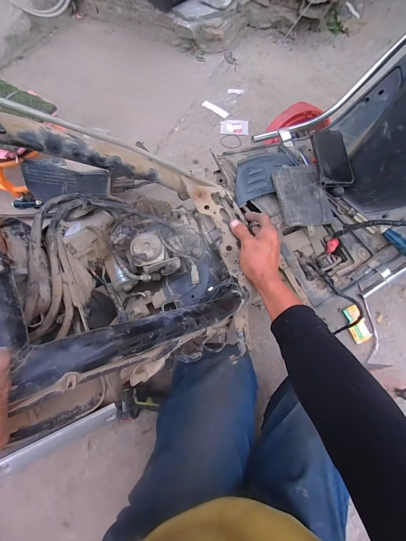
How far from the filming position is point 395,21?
3.763 feet

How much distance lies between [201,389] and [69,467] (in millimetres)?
521

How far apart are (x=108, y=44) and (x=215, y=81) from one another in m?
0.610

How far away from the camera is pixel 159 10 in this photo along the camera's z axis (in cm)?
112.2

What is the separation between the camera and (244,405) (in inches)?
22.00

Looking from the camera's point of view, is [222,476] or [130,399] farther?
[130,399]

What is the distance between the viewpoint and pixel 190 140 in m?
1.054

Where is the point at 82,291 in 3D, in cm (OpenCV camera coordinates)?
(-18.6, 3.2, 40.2)

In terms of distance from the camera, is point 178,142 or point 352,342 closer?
point 352,342

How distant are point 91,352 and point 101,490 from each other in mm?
739

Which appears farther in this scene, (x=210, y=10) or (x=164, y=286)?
(x=210, y=10)

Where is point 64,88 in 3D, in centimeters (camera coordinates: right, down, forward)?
(-69.2, -91.3, 129.9)

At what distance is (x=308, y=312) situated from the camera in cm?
38.9

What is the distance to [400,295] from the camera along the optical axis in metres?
0.865

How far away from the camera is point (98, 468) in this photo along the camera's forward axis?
2.403ft

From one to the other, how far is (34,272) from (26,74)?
4.781ft

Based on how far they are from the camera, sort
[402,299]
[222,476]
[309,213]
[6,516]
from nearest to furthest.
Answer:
1. [222,476]
2. [309,213]
3. [6,516]
4. [402,299]

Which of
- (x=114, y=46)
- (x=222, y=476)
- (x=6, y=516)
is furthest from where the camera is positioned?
(x=114, y=46)

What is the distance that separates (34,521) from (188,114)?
1.431 metres

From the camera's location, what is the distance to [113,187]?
0.886 metres

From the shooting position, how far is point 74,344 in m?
0.242

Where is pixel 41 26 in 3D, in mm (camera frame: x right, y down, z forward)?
(-761, -1153, 1226)

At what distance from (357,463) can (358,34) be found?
162.8 cm
